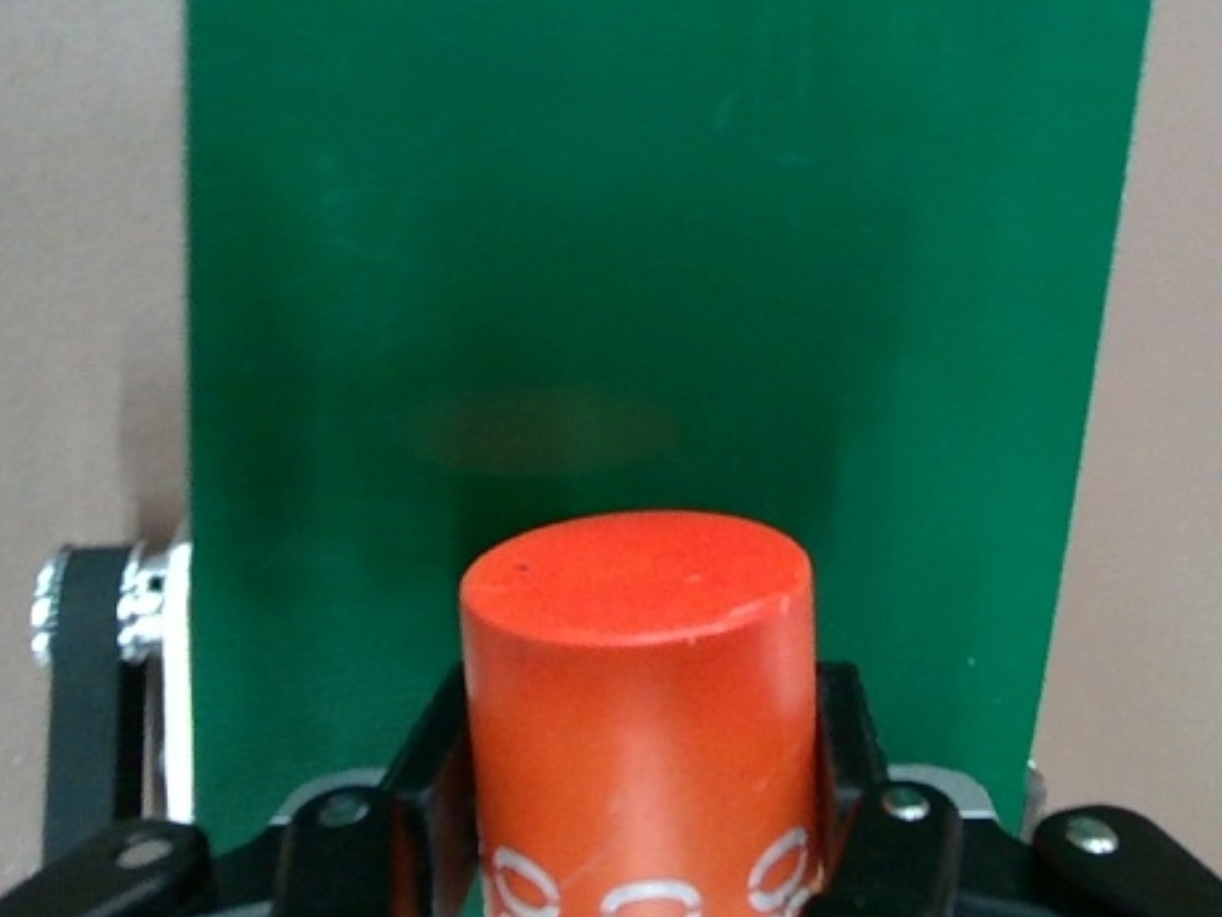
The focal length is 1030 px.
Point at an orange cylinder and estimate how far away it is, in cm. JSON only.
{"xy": [638, 641], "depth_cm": 11.2}
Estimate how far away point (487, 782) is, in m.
0.124
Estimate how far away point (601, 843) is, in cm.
11.5
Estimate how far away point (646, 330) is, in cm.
15.9
